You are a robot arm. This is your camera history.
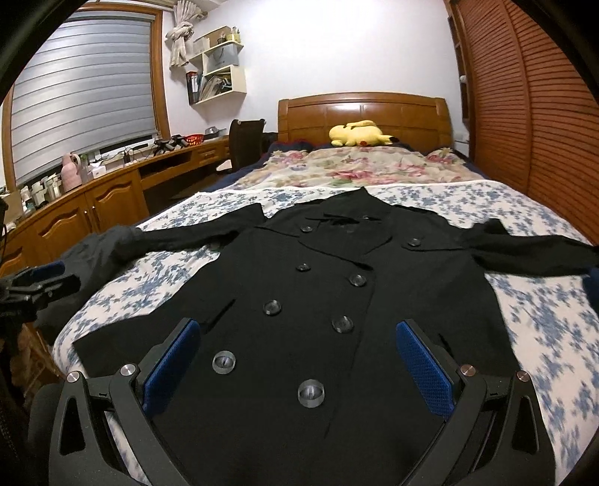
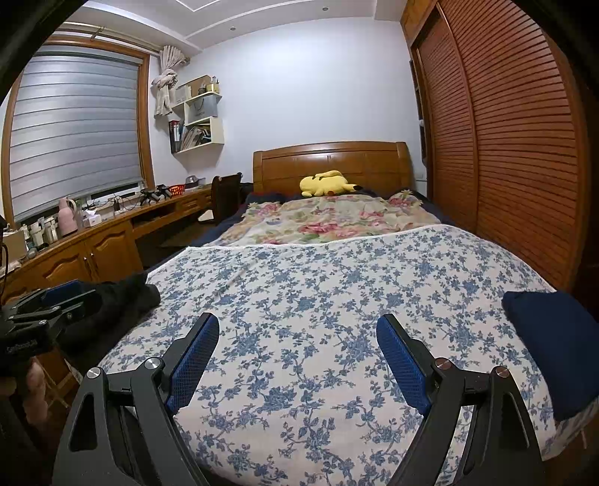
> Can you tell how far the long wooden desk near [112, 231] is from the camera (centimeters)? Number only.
104
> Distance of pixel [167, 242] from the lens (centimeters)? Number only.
161
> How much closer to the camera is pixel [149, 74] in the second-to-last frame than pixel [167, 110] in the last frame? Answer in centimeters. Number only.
39
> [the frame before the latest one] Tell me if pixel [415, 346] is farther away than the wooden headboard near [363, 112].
No.
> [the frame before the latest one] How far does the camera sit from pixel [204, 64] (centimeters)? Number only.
155
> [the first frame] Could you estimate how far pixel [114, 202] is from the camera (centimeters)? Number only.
95
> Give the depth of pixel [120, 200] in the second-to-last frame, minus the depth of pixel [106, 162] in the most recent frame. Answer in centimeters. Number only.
-30
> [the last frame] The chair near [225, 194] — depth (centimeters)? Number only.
159
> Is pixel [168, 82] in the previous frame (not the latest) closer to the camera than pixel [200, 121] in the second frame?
Yes.
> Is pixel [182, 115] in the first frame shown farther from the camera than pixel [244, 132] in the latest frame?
No.
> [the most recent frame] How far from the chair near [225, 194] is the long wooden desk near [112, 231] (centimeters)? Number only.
83
